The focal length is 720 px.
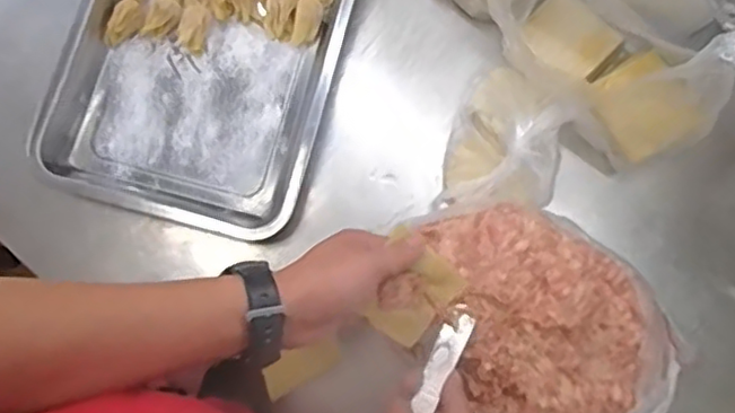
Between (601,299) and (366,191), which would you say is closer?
(601,299)

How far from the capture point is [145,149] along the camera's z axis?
701 mm

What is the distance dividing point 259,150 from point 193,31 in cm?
13.7

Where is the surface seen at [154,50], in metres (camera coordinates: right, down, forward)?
(-0.214, -0.157, 0.707)

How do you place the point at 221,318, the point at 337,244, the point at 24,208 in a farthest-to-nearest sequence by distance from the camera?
the point at 24,208 > the point at 337,244 > the point at 221,318

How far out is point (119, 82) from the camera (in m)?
0.699

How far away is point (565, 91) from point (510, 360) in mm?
229

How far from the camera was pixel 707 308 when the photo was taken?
2.239 feet

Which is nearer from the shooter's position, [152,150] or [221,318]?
[221,318]

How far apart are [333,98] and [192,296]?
11.72 inches

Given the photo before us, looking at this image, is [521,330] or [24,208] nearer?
[521,330]

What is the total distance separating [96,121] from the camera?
0.696 metres

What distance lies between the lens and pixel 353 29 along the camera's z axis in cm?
72.6

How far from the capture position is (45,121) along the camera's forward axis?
668 mm

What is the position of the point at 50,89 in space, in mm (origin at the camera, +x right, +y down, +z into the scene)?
(-303, -112, 674)

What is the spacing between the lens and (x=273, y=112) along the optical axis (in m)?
0.703

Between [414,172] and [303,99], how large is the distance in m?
0.131

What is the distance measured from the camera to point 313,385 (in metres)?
0.704

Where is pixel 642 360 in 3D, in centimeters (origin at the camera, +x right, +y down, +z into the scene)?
(22.5, 12.4, 61.2)

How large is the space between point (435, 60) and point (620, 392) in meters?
0.340

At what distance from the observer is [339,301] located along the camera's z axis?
1.689 ft

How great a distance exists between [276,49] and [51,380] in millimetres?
389

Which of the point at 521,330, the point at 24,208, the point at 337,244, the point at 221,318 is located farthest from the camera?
the point at 24,208
